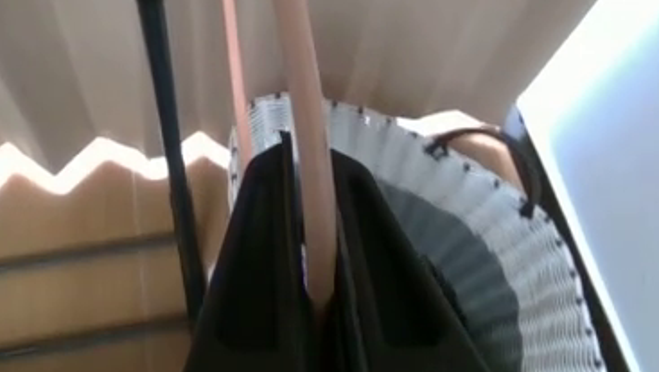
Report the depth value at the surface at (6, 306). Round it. 38 inches, roughly.
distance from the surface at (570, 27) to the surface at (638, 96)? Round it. I'd say 7 inches.
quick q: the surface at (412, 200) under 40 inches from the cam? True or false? True.
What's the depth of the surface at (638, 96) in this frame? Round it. Approximately 37 inches.
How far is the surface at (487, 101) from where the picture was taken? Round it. Roughly 49 inches from the viewpoint.
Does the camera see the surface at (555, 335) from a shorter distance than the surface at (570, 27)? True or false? True.
